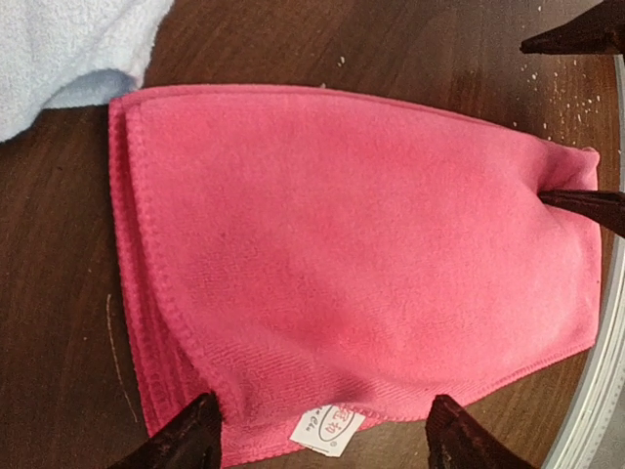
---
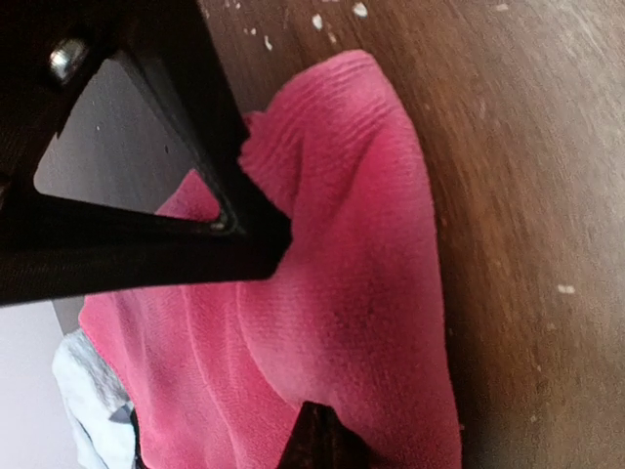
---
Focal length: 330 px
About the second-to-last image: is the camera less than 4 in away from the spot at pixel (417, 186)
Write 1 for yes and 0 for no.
0
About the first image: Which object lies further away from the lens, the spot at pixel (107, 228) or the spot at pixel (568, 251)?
The spot at pixel (568, 251) is the farther one.
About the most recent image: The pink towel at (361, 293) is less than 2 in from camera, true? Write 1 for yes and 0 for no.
0
